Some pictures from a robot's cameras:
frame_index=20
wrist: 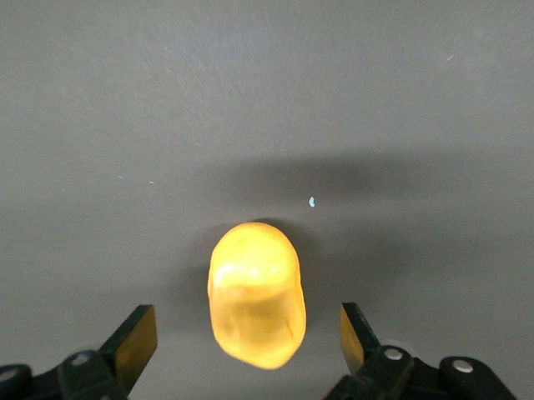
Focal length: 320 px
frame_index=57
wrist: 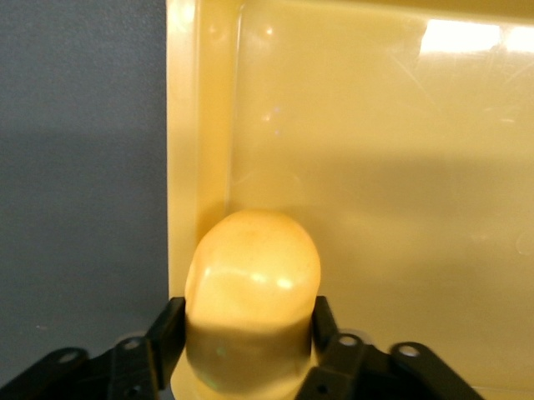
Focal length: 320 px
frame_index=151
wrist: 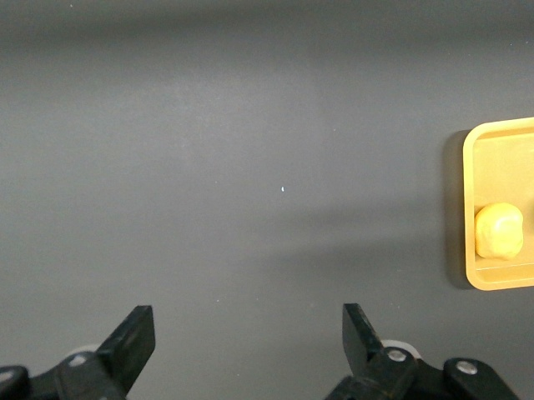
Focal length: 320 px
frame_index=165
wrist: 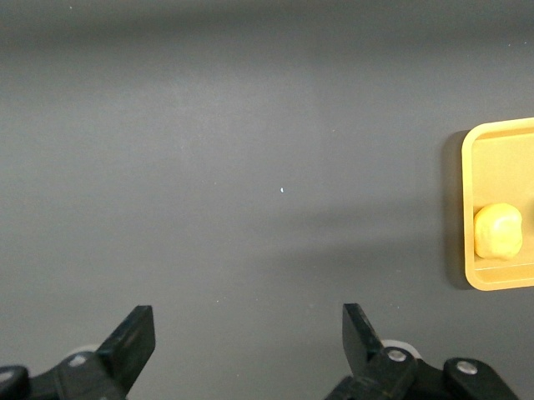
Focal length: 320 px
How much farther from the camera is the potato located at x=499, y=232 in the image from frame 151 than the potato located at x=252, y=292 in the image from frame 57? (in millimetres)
342mm
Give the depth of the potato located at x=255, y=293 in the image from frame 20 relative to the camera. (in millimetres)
~176mm
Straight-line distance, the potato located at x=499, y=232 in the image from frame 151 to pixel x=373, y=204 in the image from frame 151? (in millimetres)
~180mm
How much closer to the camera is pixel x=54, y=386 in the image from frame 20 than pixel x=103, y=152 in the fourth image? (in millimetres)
415mm
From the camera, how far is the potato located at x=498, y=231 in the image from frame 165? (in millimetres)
~467mm
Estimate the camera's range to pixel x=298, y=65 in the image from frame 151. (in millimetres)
~492mm
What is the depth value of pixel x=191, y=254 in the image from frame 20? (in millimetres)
~224mm
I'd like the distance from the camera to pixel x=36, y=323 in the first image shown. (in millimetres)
~235mm
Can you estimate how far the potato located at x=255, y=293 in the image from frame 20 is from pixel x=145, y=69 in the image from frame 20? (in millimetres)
~149mm
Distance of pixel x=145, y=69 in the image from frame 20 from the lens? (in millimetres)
~196mm
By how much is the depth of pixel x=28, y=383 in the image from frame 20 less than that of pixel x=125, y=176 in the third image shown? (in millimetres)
421mm
